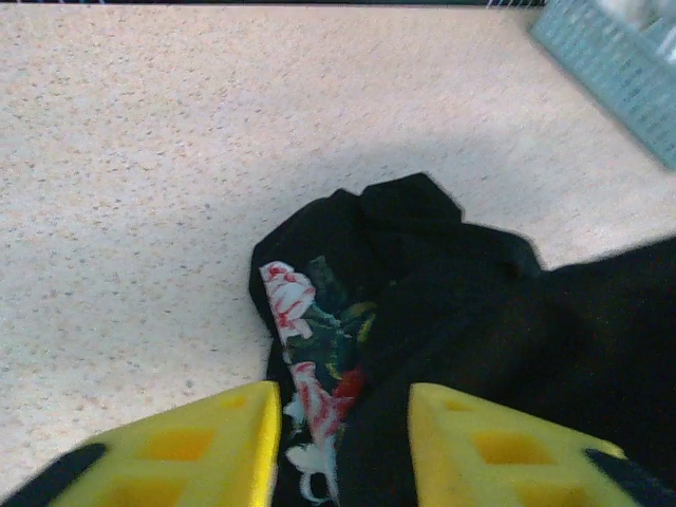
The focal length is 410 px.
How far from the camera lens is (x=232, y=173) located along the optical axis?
0.356 m

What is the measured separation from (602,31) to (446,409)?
1.935 ft

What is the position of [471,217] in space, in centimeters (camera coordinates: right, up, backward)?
(12.7, 3.4, -39.2)

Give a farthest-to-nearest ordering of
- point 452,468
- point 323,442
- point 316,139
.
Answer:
point 316,139
point 323,442
point 452,468

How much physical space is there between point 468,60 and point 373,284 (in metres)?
0.380

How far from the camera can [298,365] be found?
0.241 m

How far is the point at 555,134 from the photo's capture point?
480mm

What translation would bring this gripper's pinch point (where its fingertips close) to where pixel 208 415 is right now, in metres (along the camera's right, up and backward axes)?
(-0.024, 0.005, 0.020)

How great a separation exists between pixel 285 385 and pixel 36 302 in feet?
0.583

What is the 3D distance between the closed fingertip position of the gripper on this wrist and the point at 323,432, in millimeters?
142

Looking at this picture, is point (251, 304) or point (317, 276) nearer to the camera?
point (317, 276)

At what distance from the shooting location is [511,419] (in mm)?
72

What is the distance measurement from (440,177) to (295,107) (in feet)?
0.530

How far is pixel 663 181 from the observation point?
1.584 ft

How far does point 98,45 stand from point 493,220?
41.7 cm

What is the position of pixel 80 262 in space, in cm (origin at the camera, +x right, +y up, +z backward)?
(-18.5, -0.7, -29.3)

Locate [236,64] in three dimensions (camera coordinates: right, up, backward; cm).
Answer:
(-10.5, 19.4, -42.1)

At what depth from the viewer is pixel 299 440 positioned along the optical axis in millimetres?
236

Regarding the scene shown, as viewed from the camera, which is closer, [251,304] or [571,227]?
[251,304]

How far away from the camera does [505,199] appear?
41.3 centimetres

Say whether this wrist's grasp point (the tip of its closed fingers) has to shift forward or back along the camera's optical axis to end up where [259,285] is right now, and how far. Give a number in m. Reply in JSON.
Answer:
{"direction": "forward", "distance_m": 0.183}

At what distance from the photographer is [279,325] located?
25.5cm

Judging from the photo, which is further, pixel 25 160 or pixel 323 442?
pixel 25 160

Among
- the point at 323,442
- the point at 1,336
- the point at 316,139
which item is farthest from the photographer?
the point at 316,139

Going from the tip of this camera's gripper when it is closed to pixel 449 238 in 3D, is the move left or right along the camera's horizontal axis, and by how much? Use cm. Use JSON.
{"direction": "right", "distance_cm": 7.8}

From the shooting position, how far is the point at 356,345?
0.242m

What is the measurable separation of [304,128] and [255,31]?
14.8cm
